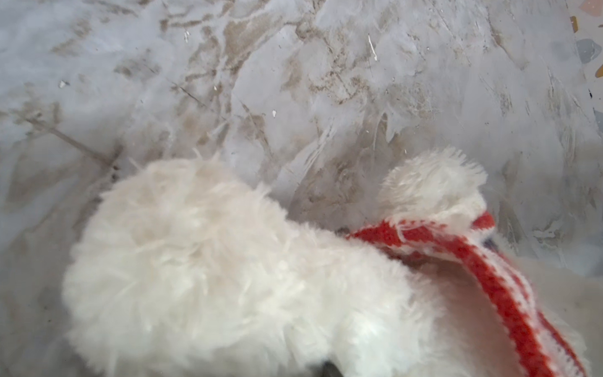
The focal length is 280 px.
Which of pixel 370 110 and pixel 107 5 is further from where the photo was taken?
pixel 370 110

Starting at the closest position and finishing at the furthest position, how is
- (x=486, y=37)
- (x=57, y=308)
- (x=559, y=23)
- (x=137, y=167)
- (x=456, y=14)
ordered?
1. (x=57, y=308)
2. (x=137, y=167)
3. (x=456, y=14)
4. (x=486, y=37)
5. (x=559, y=23)

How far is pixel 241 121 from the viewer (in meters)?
0.16

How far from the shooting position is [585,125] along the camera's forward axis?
494 millimetres

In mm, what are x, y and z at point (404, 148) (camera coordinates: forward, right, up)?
(236, 76, 27)

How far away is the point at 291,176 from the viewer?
0.554ft

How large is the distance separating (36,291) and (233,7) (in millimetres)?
165

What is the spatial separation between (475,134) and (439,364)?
0.825 feet

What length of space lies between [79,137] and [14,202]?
3.4cm

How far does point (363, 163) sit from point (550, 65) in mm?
396

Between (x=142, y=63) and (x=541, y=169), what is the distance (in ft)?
1.40

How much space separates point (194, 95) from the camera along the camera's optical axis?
144mm

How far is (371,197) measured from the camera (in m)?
0.20

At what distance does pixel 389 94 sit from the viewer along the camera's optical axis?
9.38 inches

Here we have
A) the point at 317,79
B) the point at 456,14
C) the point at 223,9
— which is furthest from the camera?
the point at 456,14

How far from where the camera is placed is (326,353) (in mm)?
82

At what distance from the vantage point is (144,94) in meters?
0.13

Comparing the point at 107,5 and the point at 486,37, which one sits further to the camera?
the point at 486,37

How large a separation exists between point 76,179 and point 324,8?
0.19 meters

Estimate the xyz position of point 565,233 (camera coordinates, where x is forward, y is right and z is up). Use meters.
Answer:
(0.383, 0.306, -0.053)

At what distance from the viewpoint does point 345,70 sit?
0.706 feet

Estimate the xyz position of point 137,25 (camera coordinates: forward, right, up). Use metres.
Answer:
(0.135, -0.080, 0.073)

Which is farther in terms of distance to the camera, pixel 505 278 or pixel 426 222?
pixel 426 222
